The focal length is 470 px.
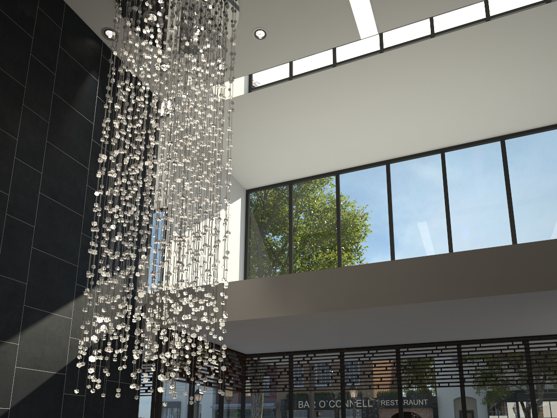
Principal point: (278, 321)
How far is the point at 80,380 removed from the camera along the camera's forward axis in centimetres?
475

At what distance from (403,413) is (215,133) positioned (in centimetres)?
463

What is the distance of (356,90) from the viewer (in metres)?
6.25

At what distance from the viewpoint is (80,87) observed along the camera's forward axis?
16.7ft

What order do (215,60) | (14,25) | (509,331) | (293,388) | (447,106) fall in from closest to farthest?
(14,25) < (215,60) < (509,331) < (447,106) < (293,388)

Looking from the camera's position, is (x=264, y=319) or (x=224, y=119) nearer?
(x=224, y=119)

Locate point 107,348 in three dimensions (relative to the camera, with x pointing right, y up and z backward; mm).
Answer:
(-1441, -222, -3963)

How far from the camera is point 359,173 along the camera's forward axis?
800 cm

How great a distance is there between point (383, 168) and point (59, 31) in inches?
198

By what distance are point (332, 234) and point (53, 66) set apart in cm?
465

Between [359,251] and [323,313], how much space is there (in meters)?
2.77

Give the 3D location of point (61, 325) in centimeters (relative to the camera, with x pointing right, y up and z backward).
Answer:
(-212, -4, -459)

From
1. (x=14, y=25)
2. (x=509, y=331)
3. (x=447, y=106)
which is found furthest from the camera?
(x=447, y=106)

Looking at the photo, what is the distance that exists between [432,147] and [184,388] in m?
5.37

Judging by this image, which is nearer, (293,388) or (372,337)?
(372,337)

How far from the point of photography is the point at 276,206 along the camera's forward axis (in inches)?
335

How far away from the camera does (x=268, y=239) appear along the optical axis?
27.6 ft

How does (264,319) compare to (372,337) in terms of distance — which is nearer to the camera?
(264,319)

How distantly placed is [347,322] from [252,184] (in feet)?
13.5

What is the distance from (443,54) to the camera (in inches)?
222

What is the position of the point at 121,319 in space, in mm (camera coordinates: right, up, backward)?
(-1804, 23, -5373)

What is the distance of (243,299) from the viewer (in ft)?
18.5

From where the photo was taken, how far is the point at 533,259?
4.48 m
